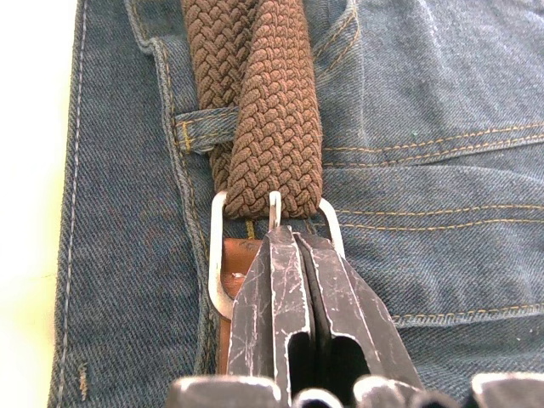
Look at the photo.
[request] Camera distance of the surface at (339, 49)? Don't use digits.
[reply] One hundred thirty-two millimetres
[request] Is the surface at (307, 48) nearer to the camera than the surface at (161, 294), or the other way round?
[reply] The surface at (161, 294)
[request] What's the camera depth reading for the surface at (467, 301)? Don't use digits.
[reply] One hundred fourteen millimetres
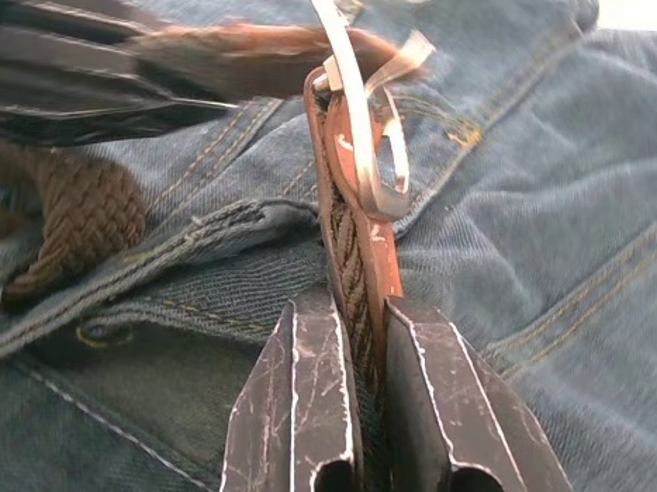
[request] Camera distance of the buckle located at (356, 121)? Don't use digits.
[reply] Ninety-seven millimetres
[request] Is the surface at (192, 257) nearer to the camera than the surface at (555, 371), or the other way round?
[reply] The surface at (192, 257)
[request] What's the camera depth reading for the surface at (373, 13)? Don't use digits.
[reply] Two hundred seventy-four millimetres
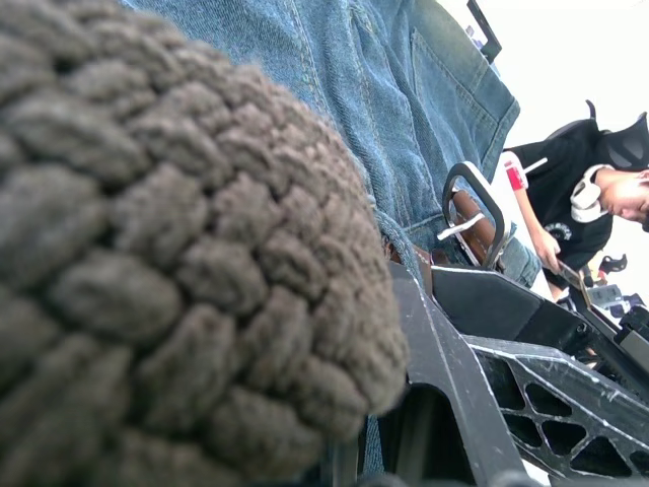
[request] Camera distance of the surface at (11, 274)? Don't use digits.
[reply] Thirty-seven millimetres
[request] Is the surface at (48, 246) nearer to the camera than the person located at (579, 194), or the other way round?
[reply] The surface at (48, 246)
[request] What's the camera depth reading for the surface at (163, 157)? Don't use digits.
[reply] Forty-five millimetres
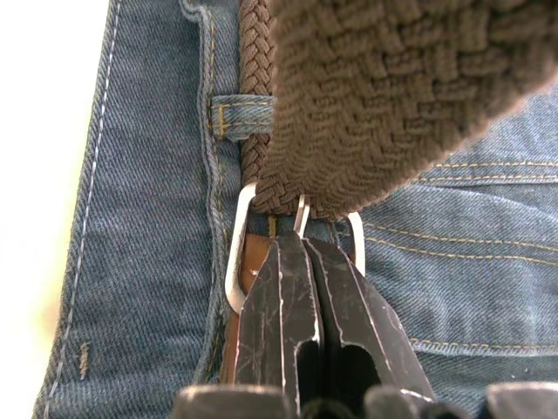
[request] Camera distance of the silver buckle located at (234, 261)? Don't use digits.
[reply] Ninety-seven millimetres
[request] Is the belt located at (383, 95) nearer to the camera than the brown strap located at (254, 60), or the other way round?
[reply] The belt
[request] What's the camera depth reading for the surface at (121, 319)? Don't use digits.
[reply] Ninety-one millimetres
